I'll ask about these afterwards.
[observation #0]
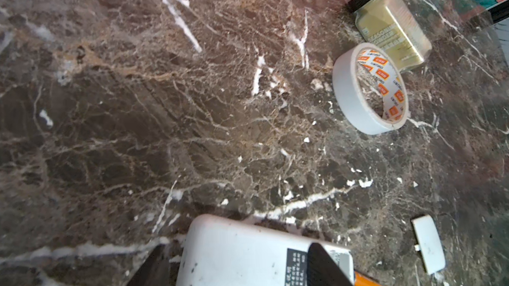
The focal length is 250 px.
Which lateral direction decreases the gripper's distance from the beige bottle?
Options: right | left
right

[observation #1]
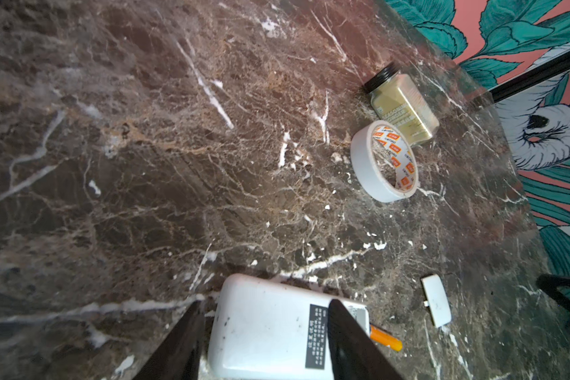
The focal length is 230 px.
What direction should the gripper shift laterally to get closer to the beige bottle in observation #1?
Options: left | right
right

